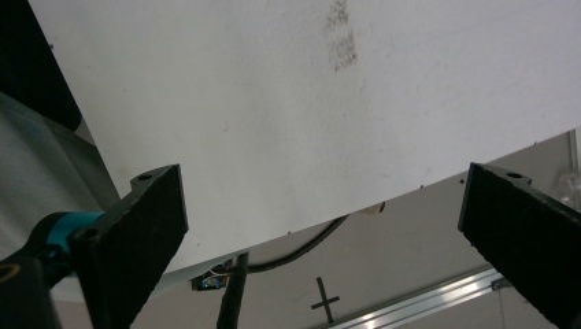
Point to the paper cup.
No paper cup in this image
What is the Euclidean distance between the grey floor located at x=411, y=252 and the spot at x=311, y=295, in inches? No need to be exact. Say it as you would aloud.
Fourteen inches
